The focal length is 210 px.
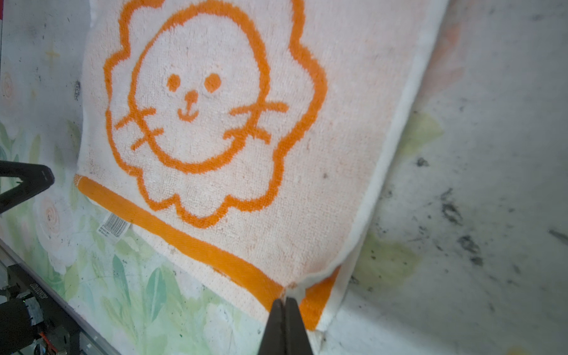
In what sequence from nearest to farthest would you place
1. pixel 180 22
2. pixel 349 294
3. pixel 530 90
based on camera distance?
pixel 530 90, pixel 349 294, pixel 180 22

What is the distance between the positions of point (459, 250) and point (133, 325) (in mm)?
271

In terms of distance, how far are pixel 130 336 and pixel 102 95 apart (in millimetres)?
212

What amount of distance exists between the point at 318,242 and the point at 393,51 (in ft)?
0.282

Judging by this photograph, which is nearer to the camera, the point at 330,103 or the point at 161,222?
the point at 330,103

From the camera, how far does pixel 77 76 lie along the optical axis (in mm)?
209

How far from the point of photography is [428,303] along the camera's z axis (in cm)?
9.3

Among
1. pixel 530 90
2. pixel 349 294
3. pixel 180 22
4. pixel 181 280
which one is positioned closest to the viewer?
pixel 530 90

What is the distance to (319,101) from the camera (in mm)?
101

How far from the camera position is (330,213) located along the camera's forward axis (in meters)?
0.104

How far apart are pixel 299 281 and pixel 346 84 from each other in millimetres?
94

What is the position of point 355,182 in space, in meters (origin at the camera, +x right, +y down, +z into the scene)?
(0.034, 0.003, 0.099)

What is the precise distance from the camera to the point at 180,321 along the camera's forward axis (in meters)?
0.169

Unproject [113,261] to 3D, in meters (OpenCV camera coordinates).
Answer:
(-0.170, 0.079, 0.207)

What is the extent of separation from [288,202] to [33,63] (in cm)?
34.3

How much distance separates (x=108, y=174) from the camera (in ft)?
0.565

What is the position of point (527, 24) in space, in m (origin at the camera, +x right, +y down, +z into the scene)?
(0.085, -0.050, 0.077)

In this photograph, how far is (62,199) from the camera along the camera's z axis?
0.244 meters

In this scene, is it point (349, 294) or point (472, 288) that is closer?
point (472, 288)

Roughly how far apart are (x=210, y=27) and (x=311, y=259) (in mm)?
134

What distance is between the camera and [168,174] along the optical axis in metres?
0.145

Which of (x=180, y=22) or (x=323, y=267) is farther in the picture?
(x=180, y=22)

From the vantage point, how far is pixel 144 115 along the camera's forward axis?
150 millimetres
